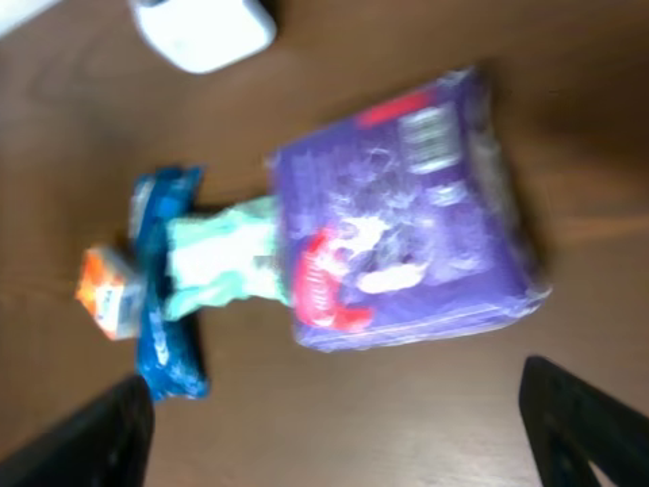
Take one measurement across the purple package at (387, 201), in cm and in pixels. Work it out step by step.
Physical span ~ 12.7 cm
Edge pixels: (361, 112), (429, 339)
Span in the image = sqrt((429 - 361)**2 + (339 - 112)**2) = 237 px
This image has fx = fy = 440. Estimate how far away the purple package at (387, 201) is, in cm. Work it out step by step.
Distance = focal length * physical span / span in the image = 440 * 12.7 / 237 = 23.6 cm
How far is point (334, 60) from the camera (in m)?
0.317
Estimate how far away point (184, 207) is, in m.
0.354
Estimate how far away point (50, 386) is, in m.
0.433
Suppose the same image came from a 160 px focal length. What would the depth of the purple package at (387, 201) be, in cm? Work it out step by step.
Distance = focal length * physical span / span in the image = 160 * 12.7 / 237 = 8.6 cm
